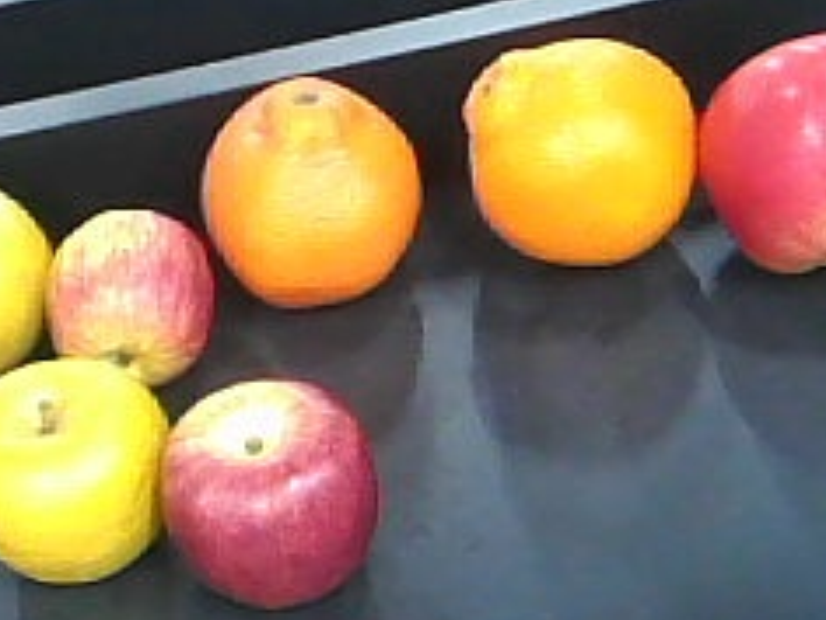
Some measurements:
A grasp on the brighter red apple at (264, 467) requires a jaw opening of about 3in.
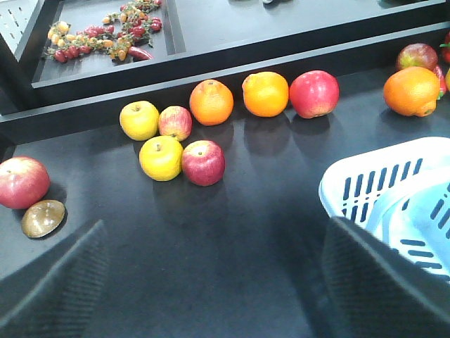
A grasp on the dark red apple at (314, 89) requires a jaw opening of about 4in.
